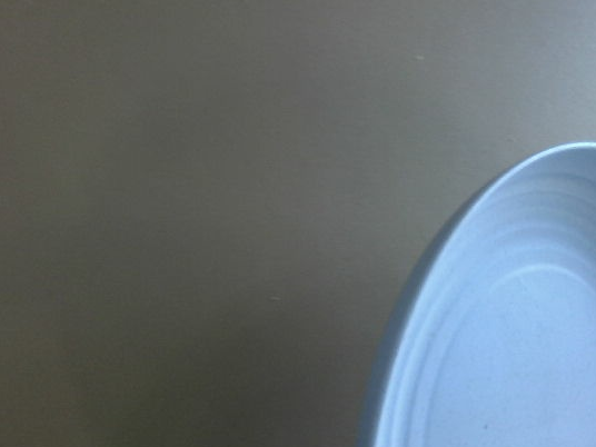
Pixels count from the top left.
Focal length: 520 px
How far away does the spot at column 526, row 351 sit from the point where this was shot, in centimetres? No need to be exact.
20 cm

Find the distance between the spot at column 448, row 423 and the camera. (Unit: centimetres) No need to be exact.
18 cm

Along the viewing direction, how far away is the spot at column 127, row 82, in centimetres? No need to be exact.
22 cm

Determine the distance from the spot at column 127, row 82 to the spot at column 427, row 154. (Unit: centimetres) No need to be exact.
15 cm

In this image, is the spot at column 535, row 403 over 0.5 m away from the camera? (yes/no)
no

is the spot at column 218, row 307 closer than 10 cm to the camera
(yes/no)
no

